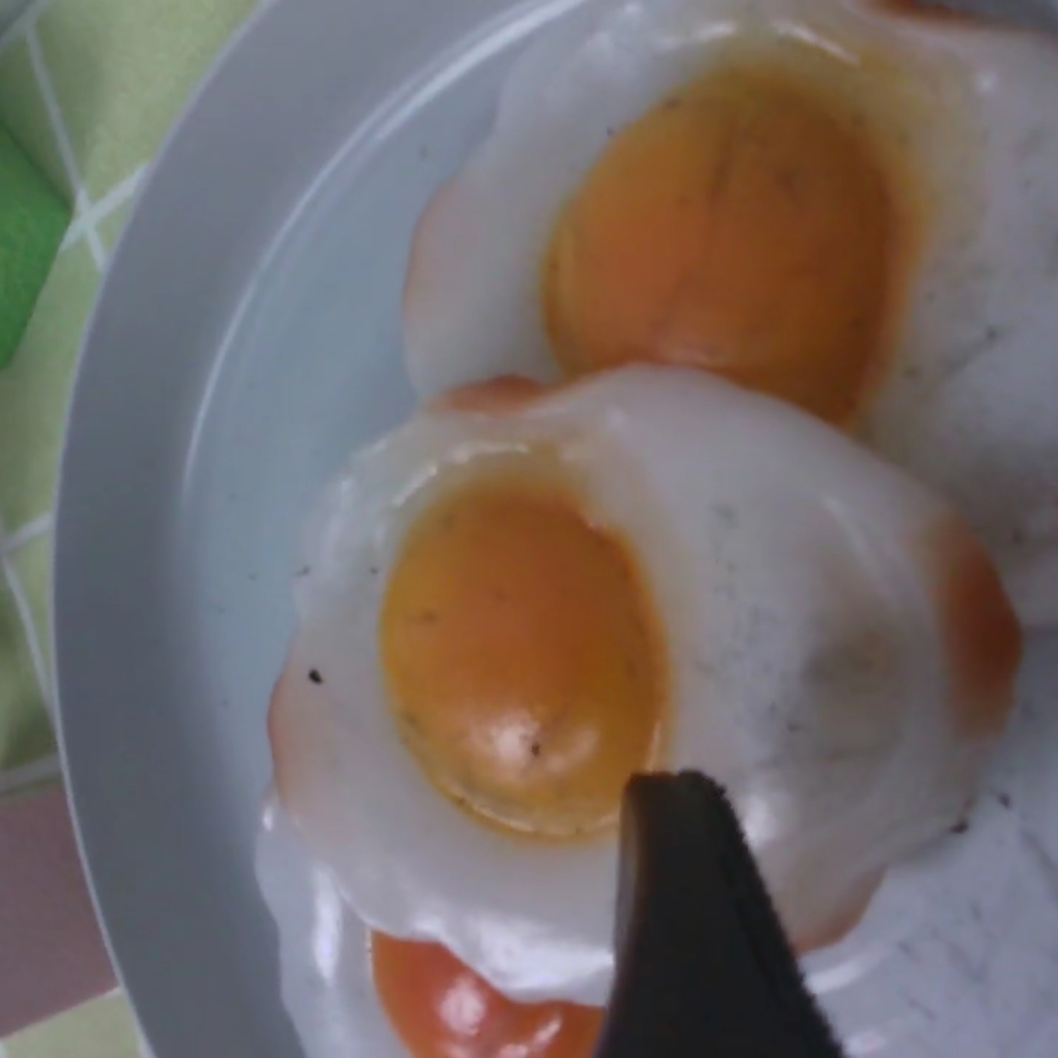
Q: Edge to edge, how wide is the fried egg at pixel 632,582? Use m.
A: 0.079 meters
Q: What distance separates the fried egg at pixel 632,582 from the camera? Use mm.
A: 138 millimeters
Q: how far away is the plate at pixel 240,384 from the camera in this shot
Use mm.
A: 194 millimeters
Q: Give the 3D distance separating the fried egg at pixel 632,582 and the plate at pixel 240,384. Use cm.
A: 7.8 centimeters
